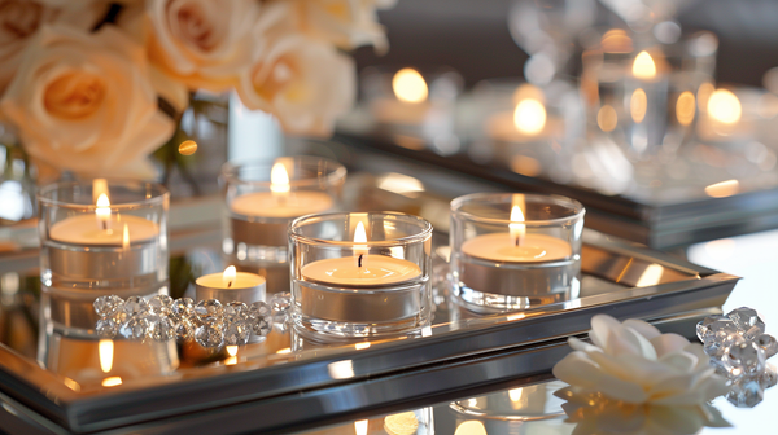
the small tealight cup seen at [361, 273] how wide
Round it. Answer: 5 cm
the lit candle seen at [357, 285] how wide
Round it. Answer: 4 cm
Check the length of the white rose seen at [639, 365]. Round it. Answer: 5 cm
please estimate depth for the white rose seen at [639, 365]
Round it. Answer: 44 cm
